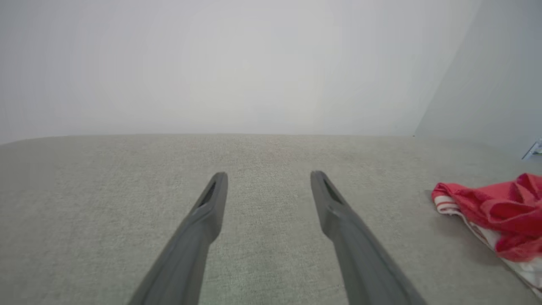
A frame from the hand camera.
Point (351, 197) or point (206, 101): which one is farther away from the camera?
A) point (206, 101) B) point (351, 197)
=> A
What's the z-distance of point (231, 155) from the camera?
A) 292 millimetres B) 51 millimetres C) 91 millimetres D) 163 millimetres
=> A
What distance separates point (58, 268) from the camera?
A) 145 millimetres B) 65 millimetres C) 44 millimetres D) 97 millimetres
=> A
